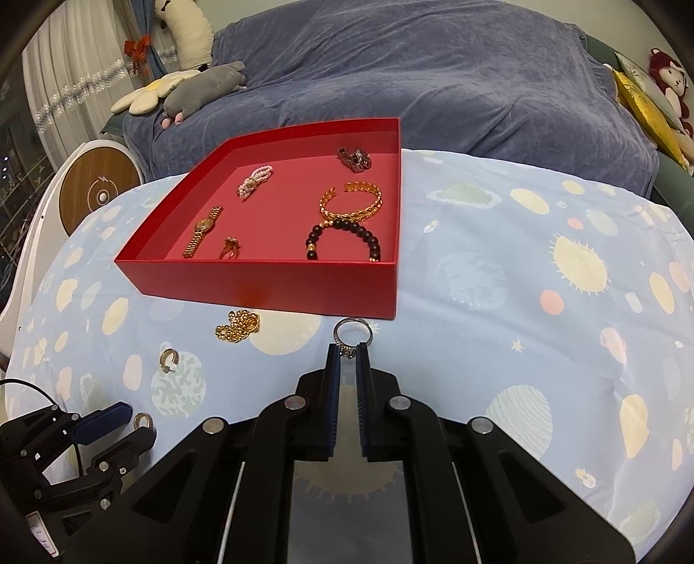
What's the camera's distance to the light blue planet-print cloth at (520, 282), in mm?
164 mm.
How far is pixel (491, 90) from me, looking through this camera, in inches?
22.7 in.
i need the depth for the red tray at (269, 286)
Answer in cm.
15.5 cm.
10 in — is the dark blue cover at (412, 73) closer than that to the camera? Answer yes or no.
No.
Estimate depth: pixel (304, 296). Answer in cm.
15.7 cm.
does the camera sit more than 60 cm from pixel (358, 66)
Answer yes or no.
Yes.
